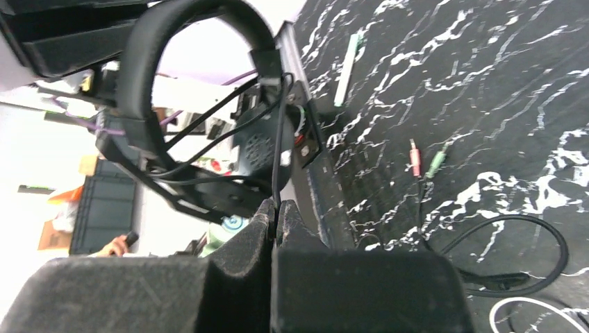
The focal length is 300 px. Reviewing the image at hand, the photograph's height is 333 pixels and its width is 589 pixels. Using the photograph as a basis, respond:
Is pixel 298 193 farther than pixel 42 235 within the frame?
No

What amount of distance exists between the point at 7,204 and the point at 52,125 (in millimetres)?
703

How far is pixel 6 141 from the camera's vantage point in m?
2.20

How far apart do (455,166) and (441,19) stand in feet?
0.63

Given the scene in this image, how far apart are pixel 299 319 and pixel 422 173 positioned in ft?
1.23

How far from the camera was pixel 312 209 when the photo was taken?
556 mm

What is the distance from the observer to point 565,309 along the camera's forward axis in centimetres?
23.9

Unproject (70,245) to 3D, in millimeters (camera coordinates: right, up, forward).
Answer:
(-1489, -507, 1975)

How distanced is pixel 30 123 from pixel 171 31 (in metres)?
2.94

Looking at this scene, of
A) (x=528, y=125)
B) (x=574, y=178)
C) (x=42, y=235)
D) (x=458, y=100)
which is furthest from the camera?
(x=42, y=235)

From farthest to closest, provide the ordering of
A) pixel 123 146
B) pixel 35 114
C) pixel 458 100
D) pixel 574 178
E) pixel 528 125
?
pixel 35 114
pixel 458 100
pixel 528 125
pixel 574 178
pixel 123 146

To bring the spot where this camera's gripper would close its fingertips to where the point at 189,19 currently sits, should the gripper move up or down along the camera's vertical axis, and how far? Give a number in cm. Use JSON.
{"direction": "up", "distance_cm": 11.7}

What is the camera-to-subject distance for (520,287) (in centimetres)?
26.7

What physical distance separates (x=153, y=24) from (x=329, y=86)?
1.370 ft

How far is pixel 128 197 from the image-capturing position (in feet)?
7.29

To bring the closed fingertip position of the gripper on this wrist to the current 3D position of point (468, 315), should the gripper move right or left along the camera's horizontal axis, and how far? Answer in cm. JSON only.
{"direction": "right", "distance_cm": 2.5}

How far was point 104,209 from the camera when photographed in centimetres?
210.8

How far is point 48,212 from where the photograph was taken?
209.0cm

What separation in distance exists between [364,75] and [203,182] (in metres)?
0.35

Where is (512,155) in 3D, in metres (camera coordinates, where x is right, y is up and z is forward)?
(0.209, 0.013, 0.287)

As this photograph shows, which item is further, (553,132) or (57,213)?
(57,213)

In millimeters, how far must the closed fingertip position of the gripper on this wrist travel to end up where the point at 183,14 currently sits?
141

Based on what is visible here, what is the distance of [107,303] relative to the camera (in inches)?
1.17

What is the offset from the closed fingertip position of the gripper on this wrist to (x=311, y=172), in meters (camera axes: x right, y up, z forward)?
(0.040, 0.012, 0.431)

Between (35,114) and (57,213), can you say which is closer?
(57,213)

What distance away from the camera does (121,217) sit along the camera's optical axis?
6.985ft

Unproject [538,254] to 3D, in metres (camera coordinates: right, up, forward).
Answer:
(0.212, -0.074, 0.259)
